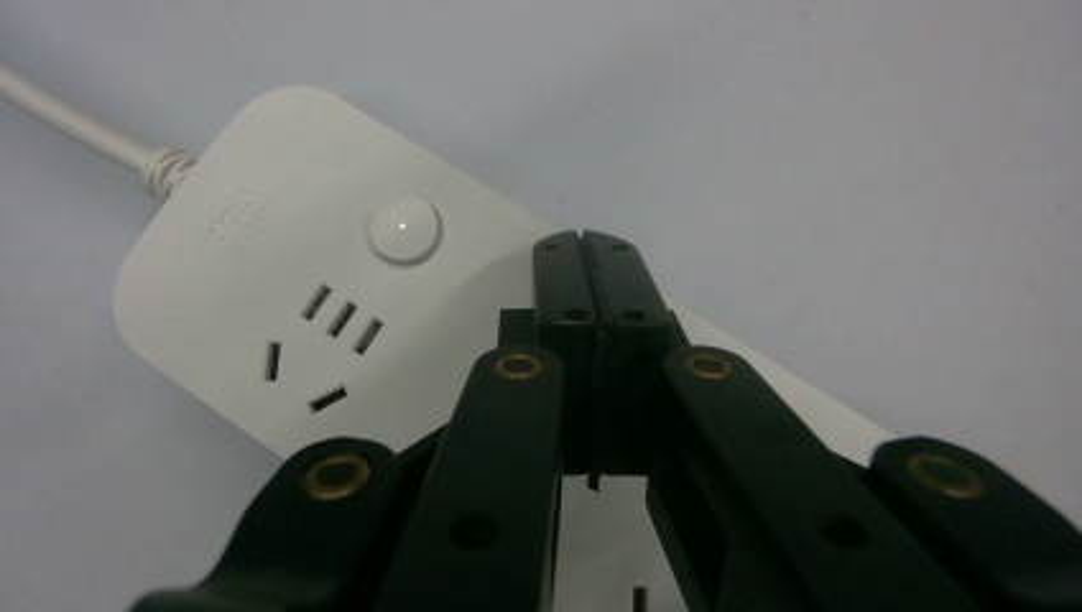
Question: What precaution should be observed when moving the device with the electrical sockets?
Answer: It should be grasped by its casing rather than pulled by its cable, and nothing should be inserted into the socket slots except a suitable plug.

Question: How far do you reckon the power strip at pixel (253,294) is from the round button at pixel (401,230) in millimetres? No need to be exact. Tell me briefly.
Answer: 33 millimeters or so.

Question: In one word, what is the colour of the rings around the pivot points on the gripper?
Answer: Gold

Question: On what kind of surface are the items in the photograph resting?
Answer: They are resting on a plain, smooth, pale grey surface.

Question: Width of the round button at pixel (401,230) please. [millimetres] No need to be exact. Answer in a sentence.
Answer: I'd put it at 15 millimeters.

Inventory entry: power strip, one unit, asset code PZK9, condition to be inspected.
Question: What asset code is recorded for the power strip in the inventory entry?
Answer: The asset code is PZK9.

